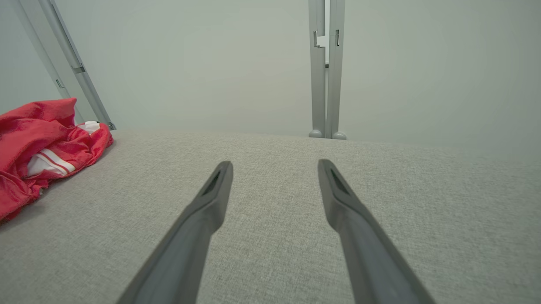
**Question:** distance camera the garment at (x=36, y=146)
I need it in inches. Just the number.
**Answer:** 10.9

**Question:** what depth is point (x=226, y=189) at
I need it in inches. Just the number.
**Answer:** 3.8

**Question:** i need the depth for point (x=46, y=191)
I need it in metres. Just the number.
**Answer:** 0.288

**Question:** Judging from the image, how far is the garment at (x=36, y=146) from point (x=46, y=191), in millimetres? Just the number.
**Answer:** 64

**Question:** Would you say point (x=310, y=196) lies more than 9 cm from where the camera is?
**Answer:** yes

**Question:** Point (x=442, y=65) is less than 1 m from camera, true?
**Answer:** yes

